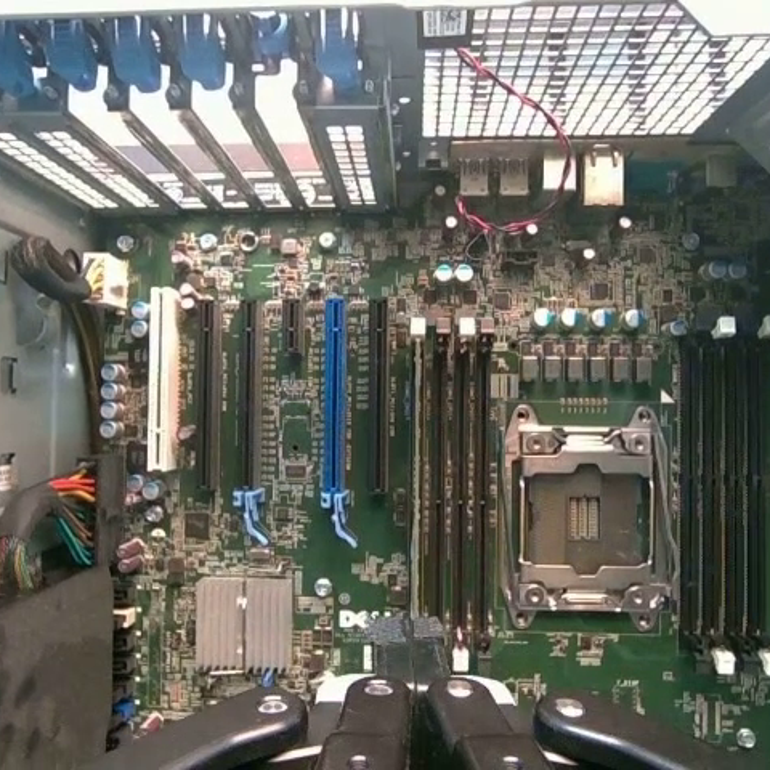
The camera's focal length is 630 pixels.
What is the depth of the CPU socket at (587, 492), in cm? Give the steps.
Real size ≈ 8.4 cm
Opposite edges: (586, 611), (589, 426)
Size in the image = √((589 − 586)² + (611 − 426)²) = 185 px
Distance = focal length × real size ÷ size in the image = 630 × 8.4 ÷ 185 = 28.6 cm
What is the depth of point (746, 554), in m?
0.288
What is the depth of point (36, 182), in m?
0.261
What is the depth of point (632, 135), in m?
0.262
